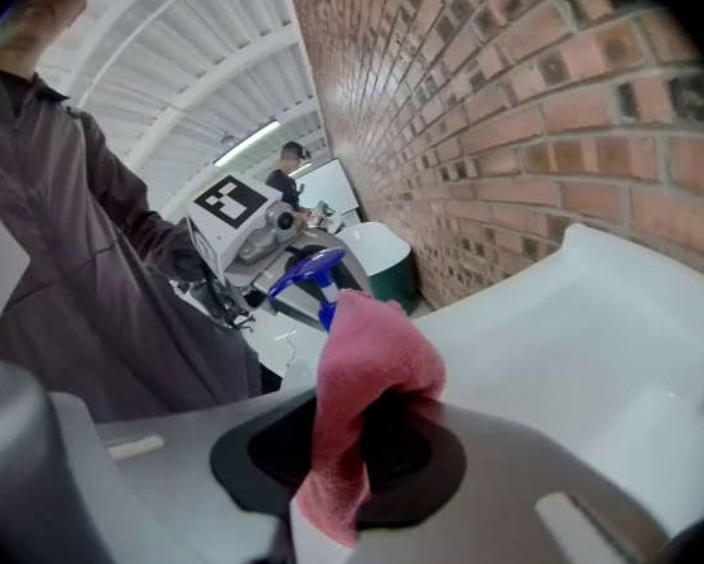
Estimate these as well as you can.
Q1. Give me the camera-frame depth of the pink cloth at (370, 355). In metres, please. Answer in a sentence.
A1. Seen from the camera, the pink cloth at (370, 355) lies at a depth of 0.074 m.

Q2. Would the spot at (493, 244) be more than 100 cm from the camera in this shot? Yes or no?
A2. No

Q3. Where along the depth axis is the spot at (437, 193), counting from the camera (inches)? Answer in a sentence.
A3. Along the camera's viewing axis, the spot at (437, 193) is 26.1 in out.

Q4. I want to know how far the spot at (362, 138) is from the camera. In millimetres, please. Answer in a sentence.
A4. Along the camera's viewing axis, the spot at (362, 138) is 1230 mm out.

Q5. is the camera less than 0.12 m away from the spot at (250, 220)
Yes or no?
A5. No

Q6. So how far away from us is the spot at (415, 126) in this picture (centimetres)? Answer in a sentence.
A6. The distance between the lens and the spot at (415, 126) is 55.1 cm.

